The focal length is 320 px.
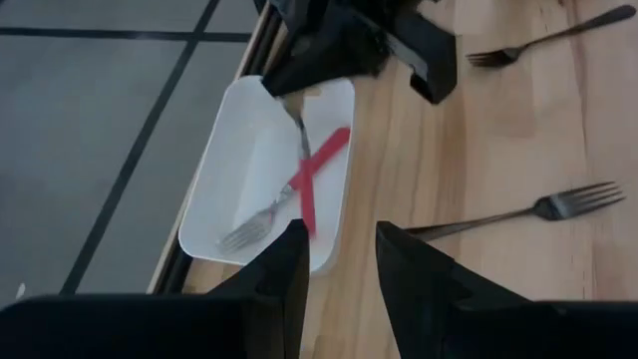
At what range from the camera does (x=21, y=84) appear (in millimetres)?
1889

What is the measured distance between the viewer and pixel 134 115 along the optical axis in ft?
5.29

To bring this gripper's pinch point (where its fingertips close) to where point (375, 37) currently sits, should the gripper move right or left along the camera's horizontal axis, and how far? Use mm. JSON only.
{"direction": "right", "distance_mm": 25}

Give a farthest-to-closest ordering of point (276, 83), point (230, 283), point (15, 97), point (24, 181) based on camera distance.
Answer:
1. point (15, 97)
2. point (24, 181)
3. point (276, 83)
4. point (230, 283)

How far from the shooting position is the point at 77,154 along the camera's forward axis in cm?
157.5

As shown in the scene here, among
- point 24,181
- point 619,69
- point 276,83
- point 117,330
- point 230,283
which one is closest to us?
point 117,330

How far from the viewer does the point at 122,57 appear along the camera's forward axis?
1.83 m

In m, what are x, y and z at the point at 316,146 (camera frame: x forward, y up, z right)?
(0.382, 0.044, -0.006)

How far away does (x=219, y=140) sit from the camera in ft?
1.09

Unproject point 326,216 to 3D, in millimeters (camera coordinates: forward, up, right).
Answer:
(343, -36, 6)

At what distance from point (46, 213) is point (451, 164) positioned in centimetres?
178.8

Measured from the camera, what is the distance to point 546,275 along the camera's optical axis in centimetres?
28.5

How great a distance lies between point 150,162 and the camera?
146.9 cm

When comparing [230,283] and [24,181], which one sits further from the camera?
[24,181]

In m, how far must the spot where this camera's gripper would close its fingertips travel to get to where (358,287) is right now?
0.22

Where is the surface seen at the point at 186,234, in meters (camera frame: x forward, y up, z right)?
(0.286, -0.046, -0.119)

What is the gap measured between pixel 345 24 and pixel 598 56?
34.1 centimetres

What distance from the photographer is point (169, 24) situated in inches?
74.02

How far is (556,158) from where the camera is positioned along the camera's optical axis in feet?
1.07

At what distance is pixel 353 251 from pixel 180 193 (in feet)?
3.98

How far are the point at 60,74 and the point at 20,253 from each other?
3.527ft

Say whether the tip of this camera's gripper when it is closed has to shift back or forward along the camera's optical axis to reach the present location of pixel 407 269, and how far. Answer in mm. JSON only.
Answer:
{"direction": "back", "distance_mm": 30}

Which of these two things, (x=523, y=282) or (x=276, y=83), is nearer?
(x=276, y=83)

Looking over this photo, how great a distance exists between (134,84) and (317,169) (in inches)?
68.93

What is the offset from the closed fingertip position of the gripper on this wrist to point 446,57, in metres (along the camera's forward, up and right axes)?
(0.067, 0.088, 0.059)

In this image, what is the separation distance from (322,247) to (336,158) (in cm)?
10.4

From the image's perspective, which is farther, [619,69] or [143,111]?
[143,111]
